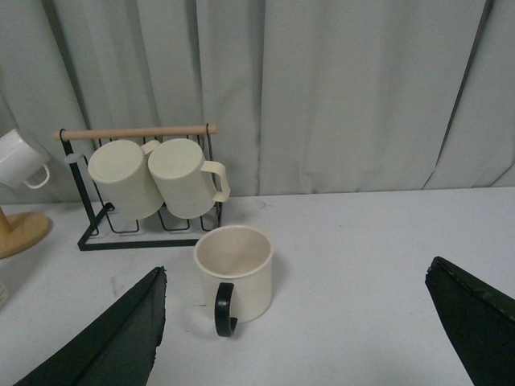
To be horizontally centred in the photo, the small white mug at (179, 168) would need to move right.
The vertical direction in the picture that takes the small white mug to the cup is down.
